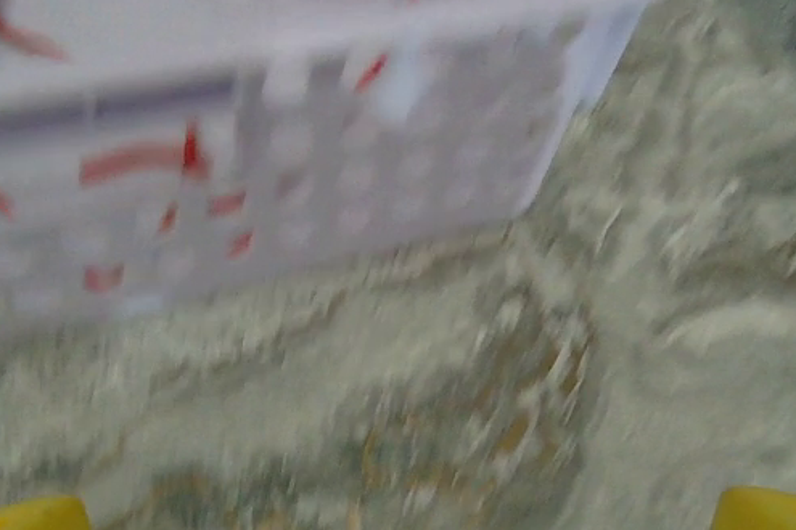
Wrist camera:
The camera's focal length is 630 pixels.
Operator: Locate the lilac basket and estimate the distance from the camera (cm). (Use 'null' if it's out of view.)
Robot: (282, 142), 12 cm
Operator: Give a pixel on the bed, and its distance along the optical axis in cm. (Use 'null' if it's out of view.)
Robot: null
